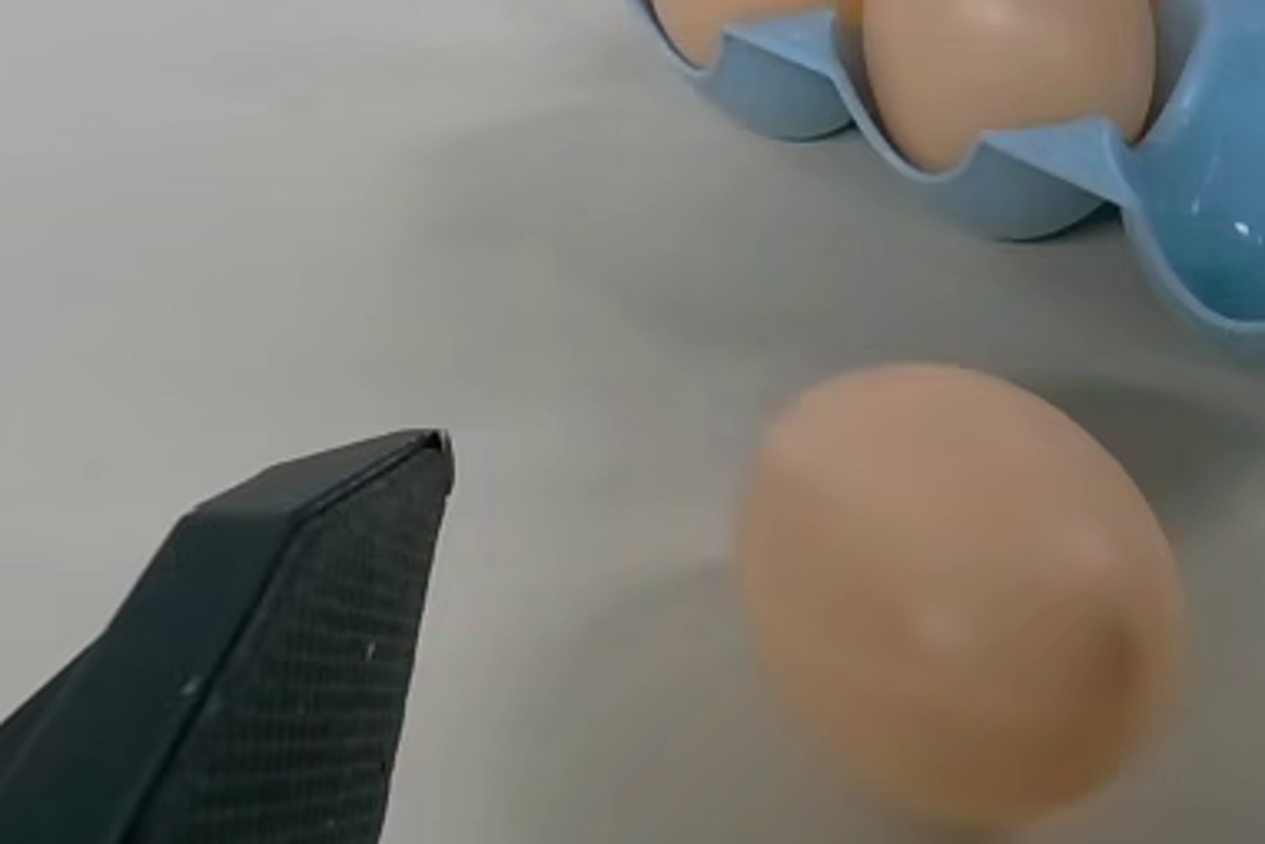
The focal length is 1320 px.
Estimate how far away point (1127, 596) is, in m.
0.110
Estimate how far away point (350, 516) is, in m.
0.082
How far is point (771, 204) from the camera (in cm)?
21.7
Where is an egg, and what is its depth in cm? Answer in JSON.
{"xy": [957, 576], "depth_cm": 11.0}
